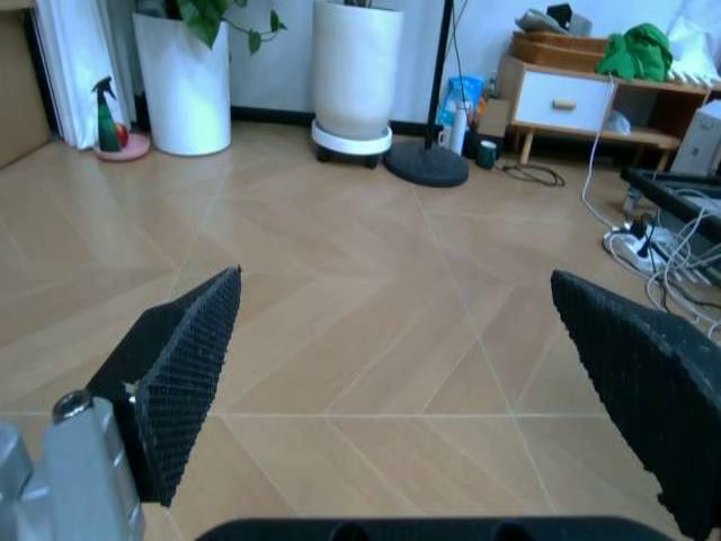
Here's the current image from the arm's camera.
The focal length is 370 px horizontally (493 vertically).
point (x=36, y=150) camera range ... 5 feet
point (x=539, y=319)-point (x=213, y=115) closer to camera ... point (x=539, y=319)
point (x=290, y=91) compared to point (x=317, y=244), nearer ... point (x=317, y=244)
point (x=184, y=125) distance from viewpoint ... 5 feet
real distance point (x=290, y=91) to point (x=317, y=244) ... 4 feet
